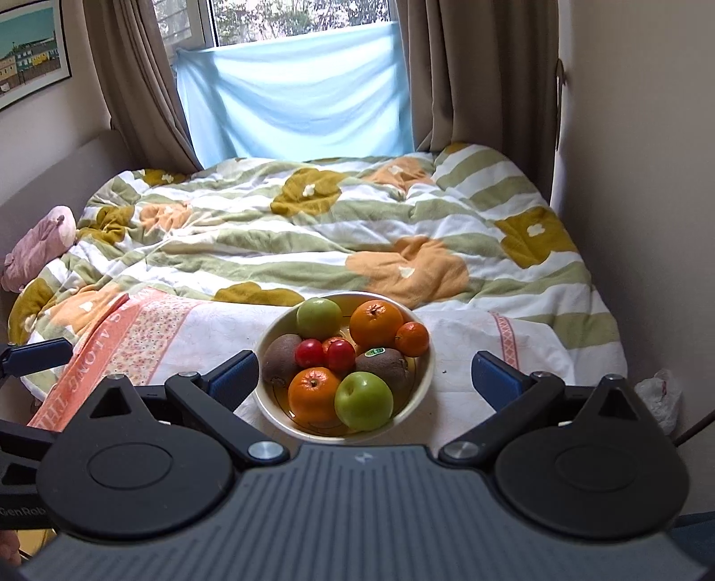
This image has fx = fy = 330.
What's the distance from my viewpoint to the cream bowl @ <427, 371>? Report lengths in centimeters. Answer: 31.6 centimeters
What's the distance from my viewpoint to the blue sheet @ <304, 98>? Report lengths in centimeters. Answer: 138.2 centimeters
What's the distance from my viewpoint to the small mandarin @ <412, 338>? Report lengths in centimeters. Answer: 33.1 centimeters
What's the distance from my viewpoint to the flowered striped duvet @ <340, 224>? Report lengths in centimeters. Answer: 89.6 centimeters
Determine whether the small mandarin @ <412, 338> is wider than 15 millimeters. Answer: yes
